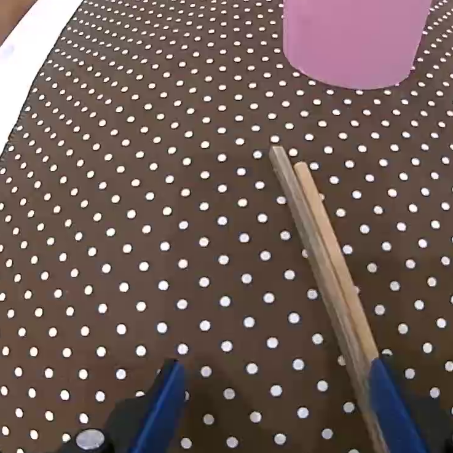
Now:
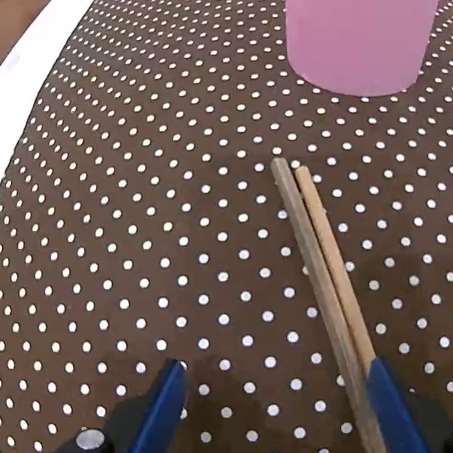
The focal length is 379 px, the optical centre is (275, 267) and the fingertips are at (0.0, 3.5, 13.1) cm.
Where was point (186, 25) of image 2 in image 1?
[182, 18]
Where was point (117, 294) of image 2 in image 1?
[116, 277]
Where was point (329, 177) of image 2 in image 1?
[326, 165]
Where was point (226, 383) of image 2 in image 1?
[228, 365]
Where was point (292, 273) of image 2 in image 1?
[291, 256]
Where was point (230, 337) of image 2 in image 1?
[231, 319]
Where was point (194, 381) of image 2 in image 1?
[195, 364]
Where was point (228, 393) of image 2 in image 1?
[230, 374]
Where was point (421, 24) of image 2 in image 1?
[415, 21]
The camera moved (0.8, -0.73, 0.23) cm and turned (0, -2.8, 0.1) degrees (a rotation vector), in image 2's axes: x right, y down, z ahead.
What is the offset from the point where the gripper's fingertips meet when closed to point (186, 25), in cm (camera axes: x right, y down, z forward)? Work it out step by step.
Same point in image 1: (182, 18)
Lens distortion: too large to triangulate
Depth ≈ 24.1 cm
Right of the camera ≈ -6.8 cm
Down from the camera ≈ -18.5 cm
Offset = (right, down, depth) - fingertips = (-6.8, -18.5, 24.1) - (0.0, 3.5, 13.1) = (-6.8, -22.0, 11.0) cm
Is that point where the fingertips would close? no
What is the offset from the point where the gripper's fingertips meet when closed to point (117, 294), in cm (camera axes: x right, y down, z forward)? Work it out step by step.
Same point in image 1: (116, 277)
Lens distortion: significant, but it mostly cancels in the depth
Corrected for the turn = (116, 277) rotated by (0, 2.8, -0.1) degrees = (137, 277)
Parallax in x = 137 - 117 = 20 px
Pixels from centre = 137 - 275 = -138 px
Depth = (focal length × move right - pixels from centre × move ahead) / parallax = (379 × 0.8 - (-138) × 0.23) / 20 = (303.2 - (-31.74)) / 20 = 334.94 / 20 = 16.7 cm
Right of the camera ≈ -7.5 cm
Down from the camera ≈ 1.3 cm
Offset = (right, down, depth) - fingertips = (-7.5, 1.3, 16.7) - (0.0, 3.5, 13.1) = (-7.5, -2.2, 3.6) cm
Is that point where the fingertips would close? no
